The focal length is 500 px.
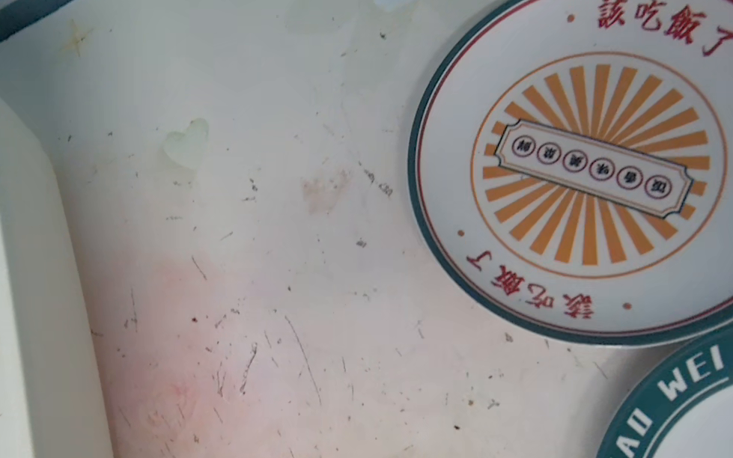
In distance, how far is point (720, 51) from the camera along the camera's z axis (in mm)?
291

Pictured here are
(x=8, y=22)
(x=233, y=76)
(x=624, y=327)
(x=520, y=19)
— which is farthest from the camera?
(x=8, y=22)

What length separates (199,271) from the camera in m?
0.300

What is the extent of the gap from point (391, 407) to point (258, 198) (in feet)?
0.463

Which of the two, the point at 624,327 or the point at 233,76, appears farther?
the point at 233,76

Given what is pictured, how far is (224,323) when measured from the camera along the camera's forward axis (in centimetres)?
28.5

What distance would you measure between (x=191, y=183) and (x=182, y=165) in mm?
15

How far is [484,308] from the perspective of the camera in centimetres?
26.9

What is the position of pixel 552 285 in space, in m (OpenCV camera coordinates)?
(0.090, 0.029, 0.265)

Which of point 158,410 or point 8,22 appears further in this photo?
point 8,22

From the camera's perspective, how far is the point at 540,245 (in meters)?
0.275

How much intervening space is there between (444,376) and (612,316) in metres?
0.081

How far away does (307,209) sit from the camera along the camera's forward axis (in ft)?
0.997

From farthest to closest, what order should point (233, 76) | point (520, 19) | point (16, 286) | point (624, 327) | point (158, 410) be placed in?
point (233, 76), point (520, 19), point (158, 410), point (624, 327), point (16, 286)

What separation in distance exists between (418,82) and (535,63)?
0.062 metres

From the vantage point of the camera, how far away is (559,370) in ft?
0.835

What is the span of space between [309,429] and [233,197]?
0.462 ft

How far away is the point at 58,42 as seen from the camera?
38.4 cm

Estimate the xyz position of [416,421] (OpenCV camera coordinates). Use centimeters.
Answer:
(2.5, 9.3, 25.2)

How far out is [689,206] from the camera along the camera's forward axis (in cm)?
27.3

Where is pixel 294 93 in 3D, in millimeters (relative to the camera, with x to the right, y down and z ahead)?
(-47, -76, 333)

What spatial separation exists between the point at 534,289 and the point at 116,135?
281mm

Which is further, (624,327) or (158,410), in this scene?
(158,410)
